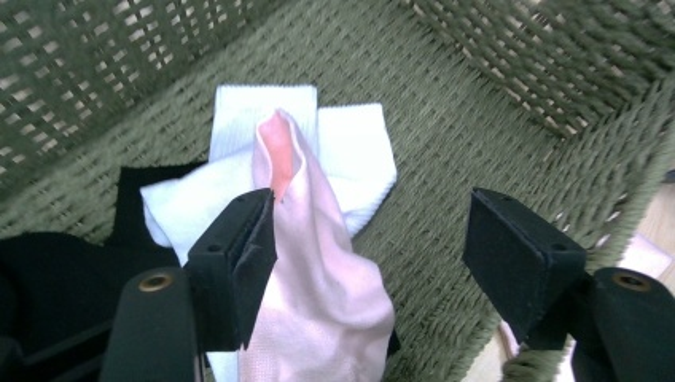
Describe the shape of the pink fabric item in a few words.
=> Long, narrow and soft, tapering upward
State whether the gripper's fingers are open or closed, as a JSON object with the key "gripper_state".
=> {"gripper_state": "open"}
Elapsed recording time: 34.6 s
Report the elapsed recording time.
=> The elapsed recording time is 34.6 s.
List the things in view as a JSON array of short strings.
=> ["green woven basket", "pink fabric item", "white ribbed fabric items", "black fabric", "black gripper fingers"]
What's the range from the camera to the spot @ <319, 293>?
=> 0.158 meters
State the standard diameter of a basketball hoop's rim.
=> A standard basketball rim is 18 inches (about 46 cm) in diameter.
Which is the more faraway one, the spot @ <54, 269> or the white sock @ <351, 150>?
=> The white sock
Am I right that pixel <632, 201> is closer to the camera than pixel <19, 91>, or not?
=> Yes
